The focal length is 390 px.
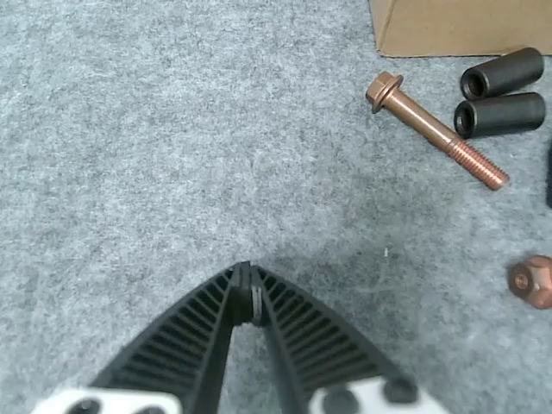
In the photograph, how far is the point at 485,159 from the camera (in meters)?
0.175

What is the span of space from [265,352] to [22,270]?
10.6 cm

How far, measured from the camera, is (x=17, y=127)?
0.626 feet

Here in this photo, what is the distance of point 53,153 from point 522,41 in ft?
0.770

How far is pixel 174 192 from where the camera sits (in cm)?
17.6

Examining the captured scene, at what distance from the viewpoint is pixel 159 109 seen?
195 mm

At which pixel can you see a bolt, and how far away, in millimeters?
(435, 131), 180 millimeters

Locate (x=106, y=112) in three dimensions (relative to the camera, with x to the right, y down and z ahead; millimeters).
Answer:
(-84, -47, 194)

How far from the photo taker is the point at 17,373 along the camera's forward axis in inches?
5.78

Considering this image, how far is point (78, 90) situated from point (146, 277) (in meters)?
0.107

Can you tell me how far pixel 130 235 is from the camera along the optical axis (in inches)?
6.63

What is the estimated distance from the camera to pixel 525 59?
188 millimetres

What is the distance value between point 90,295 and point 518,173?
0.195m

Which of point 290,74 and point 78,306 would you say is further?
point 290,74

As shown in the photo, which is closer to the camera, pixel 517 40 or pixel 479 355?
pixel 479 355

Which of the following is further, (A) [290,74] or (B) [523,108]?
(A) [290,74]

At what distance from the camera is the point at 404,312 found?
15.5cm

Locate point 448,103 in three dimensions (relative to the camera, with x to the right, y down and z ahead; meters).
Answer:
(0.087, -0.052, 0.196)
